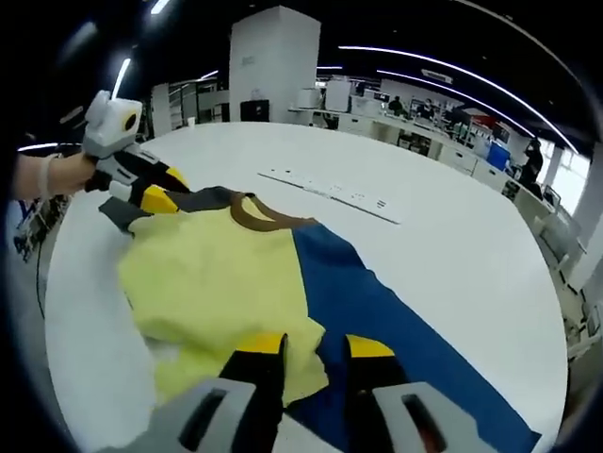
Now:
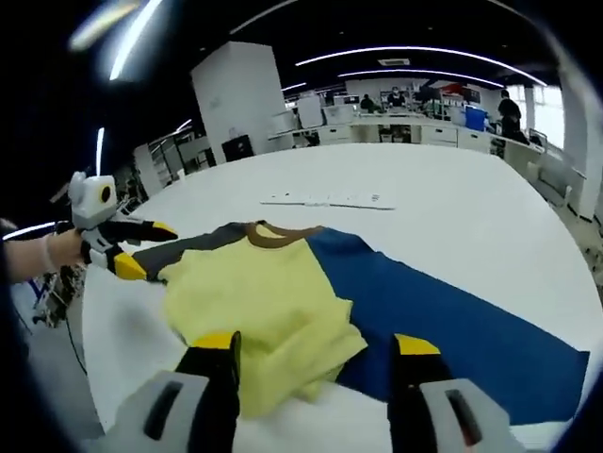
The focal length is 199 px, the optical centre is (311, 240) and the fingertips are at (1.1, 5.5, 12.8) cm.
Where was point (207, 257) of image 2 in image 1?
[181, 219]
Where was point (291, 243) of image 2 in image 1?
[275, 230]
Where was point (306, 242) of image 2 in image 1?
[292, 233]
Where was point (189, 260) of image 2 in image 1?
[162, 218]
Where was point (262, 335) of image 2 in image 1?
[208, 336]
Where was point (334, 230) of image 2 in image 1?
[326, 229]
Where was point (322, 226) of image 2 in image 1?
[315, 220]
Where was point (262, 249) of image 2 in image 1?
[242, 228]
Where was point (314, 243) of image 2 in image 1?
[299, 237]
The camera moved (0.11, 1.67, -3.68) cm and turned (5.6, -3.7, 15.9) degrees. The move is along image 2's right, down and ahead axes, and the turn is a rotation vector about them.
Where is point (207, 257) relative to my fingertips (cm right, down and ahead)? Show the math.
Same point in image 1: (181, 219)
Lens distortion: significant, but it mostly cancels in the depth
Without the rotation = (181, 219) rotated by (-5.6, 3.7, -15.9) degrees = (200, 272)
Parallax in y = 272 - 257 = 15 px
Pixels from centre = 272 - 240 = 32 px
Depth = (focal length * move down - pixels from centre * move ahead) / parallax = (199 * 1.67 - 32 * (-3.68)) / 15 = (332.33 - (-117.76)) / 15 = 450.09 / 15 = 30.0 cm
Right of the camera ≈ -17.3 cm
Down from the camera ≈ 2.7 cm
Offset = (right, down, depth) - fingertips = (-17.3, 2.7, 30.0) - (1.1, 5.5, 12.8) = (-18.4, -2.8, 17.2) cm
Between the fingers? no
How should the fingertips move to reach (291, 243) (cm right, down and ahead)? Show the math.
Same point in image 1: (275, 230)
Lens distortion: small
Without the rotation = (275, 230) rotated by (-5.6, 3.7, -15.9) degrees = (289, 258)
Parallax in y = 258 - 243 = 15 px
Pixels from centre = 258 - 240 = 18 px
Depth = (focal length * move down - pixels from centre * move ahead) / parallax = (199 * 1.67 - 18 * (-3.68)) / 15 = (332.33 - (-66.24)) / 15 = 398.57 / 15 = 26.6 cm
Right of the camera = (x - centre x) * depth / focal length = (291 - 311) * 26.6 / 199 = -2.7 cm
Down from the camera = (y - centre y) * depth / focal length = (243 - 240) * 26.6 / 199 = 0.4 cm
Offset = (right, down, depth) - fingertips = (-2.7, 0.4, 26.6) - (1.1, 5.5, 12.8) = (-3.8, -5.1, 13.8) cm
Between the fingers? no
